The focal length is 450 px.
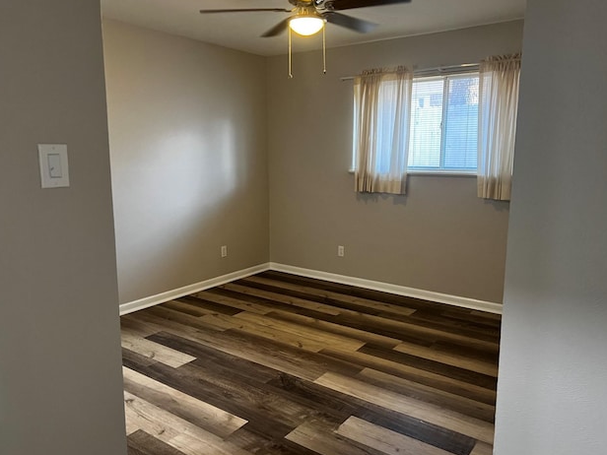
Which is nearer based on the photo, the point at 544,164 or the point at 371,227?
the point at 544,164

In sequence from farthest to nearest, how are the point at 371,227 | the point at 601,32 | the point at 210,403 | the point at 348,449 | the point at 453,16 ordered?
1. the point at 371,227
2. the point at 453,16
3. the point at 210,403
4. the point at 348,449
5. the point at 601,32

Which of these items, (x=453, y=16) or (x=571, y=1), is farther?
(x=453, y=16)

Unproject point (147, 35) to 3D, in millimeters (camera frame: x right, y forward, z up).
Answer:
(-1328, 3853, 1629)

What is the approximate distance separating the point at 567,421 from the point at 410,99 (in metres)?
3.33

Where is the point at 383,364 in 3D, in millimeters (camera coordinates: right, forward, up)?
(523, 2947, -895)

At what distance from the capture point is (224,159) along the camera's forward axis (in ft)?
15.5

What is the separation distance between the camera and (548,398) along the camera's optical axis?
122cm

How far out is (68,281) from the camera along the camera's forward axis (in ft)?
4.24

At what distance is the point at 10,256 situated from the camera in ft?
3.81

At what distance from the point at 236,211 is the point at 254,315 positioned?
145cm

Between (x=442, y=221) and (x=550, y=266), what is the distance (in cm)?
303

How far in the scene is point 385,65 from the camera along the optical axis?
4.22m

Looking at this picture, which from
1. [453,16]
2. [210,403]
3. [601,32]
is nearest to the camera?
[601,32]

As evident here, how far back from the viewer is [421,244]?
429 cm

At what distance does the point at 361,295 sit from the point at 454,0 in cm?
262

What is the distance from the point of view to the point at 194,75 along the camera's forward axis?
4.29 meters

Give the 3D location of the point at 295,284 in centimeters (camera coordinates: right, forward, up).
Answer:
(-9, 482, -60)

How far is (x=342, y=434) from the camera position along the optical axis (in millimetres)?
2195

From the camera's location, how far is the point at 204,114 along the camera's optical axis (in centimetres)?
444

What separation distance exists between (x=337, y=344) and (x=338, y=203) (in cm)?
185

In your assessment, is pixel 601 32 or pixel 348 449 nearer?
pixel 601 32

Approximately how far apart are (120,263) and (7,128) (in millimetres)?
2910
